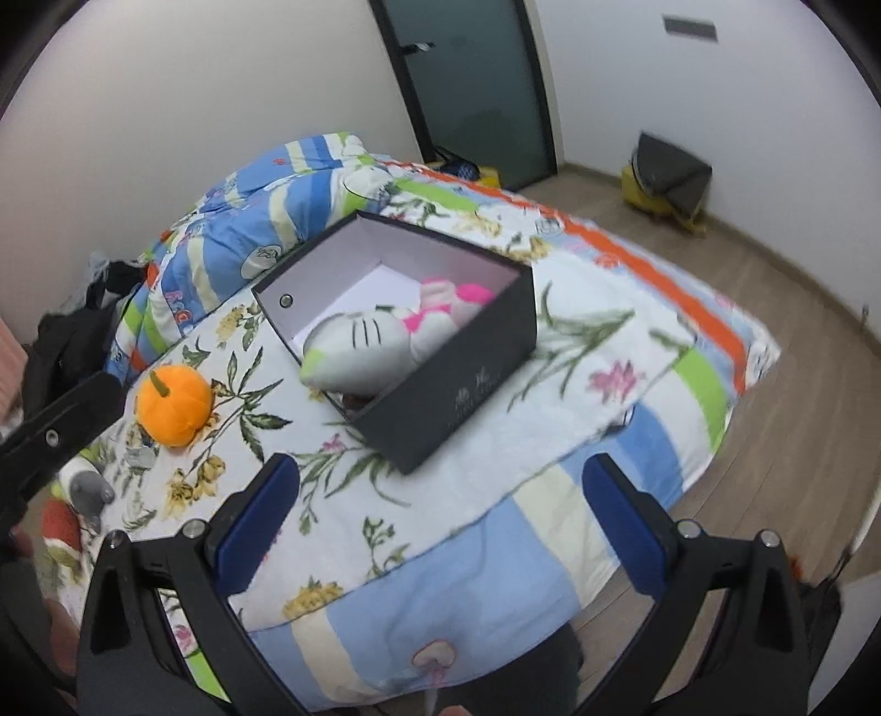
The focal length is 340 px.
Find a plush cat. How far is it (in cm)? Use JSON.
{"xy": [353, 354], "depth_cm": 24.5}
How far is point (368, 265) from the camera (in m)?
0.539
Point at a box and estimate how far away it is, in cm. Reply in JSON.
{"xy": [368, 262], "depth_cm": 53.7}
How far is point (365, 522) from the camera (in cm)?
28.4
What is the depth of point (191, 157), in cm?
83.8
